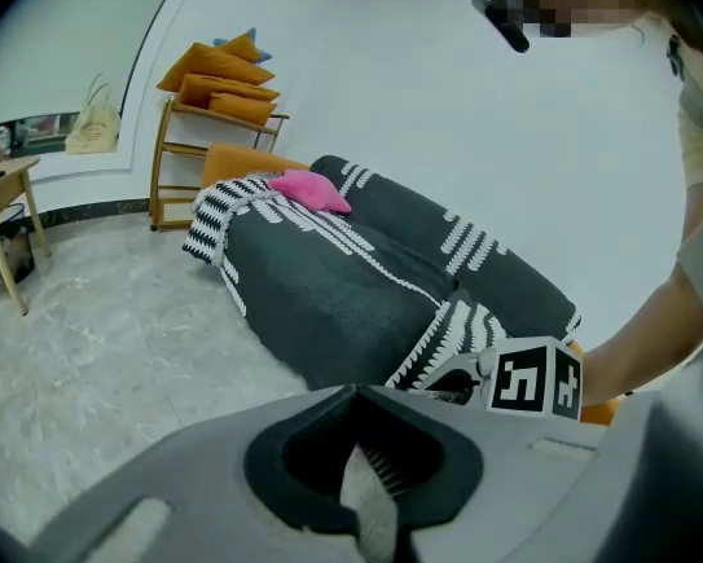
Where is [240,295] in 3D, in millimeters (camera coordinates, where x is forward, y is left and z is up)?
(572, 355, -43)

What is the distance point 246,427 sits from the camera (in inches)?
2.31

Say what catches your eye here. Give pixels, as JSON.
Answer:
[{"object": "shelf", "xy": [181, 149]}]

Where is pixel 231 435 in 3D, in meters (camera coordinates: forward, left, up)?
(0.052, 0.044, -0.056)

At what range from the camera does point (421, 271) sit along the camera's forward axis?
733 millimetres

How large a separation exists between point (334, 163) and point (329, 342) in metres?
0.984

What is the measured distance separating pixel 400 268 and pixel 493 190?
1.860 feet

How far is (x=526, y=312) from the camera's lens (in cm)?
62.3

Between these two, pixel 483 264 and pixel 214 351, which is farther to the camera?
pixel 483 264

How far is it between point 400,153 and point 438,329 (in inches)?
35.13

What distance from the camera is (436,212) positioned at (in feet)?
2.579

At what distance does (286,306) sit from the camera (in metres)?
0.442

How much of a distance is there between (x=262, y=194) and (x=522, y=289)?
1067 mm

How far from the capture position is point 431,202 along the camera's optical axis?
2.659ft

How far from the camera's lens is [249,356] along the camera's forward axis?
1.799ft

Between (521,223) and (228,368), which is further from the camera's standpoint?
(521,223)

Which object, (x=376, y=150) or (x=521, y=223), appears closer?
(x=521, y=223)

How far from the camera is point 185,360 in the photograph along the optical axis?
1.430ft
